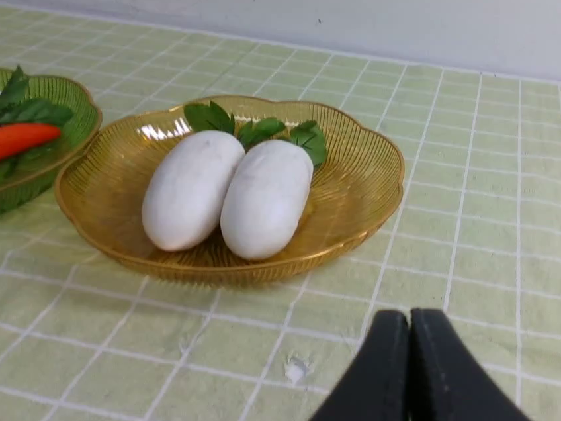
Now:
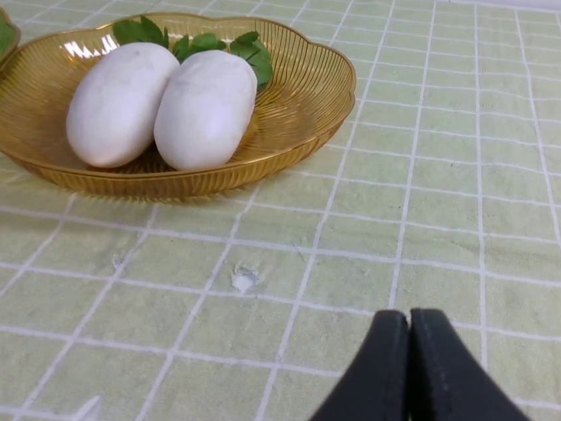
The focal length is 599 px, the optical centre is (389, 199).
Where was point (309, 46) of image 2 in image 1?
[362, 131]
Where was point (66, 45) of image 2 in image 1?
[143, 128]
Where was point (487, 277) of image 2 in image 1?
[523, 378]
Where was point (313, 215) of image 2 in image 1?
[360, 304]
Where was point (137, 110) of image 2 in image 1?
[206, 199]
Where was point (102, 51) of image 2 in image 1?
[174, 133]
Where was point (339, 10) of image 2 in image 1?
[389, 84]
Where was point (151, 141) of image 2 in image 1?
[216, 227]
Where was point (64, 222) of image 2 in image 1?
[137, 303]
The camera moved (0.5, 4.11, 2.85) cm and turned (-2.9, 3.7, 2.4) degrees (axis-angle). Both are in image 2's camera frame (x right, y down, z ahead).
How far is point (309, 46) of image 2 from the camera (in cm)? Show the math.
Same point in image 1: (362, 131)
Lens distortion: small
Without the rotation = (362, 131) rotated by (2.9, -3.7, -2.4) degrees = (319, 102)
Parallax in y = 102 - 46 = 56 px
Pixels from centre = 102 - 199 = -97 px
Depth = (focal length × move down - pixels from centre × move ahead) / parallax = (599 × 4.11 - (-97) × 2.85) / 56 = (2461.89 - (-276.45)) / 56 = 2738.34 / 56 = 48.9 cm
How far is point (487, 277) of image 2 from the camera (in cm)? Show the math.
Same point in image 1: (523, 378)
Lens distortion: small
Without the rotation = (523, 378) rotated by (2.9, -3.7, -2.4) degrees = (488, 339)
Parallax in y = 339 - 277 = 62 px
Pixels from centre = 339 - 199 = 140 px
Depth = (focal length × move down - pixels from centre × move ahead) / parallax = (599 × 4.11 - 140 × 2.85) / 62 = (2461.89 - 399) / 62 = 2062.89 / 62 = 33.3 cm
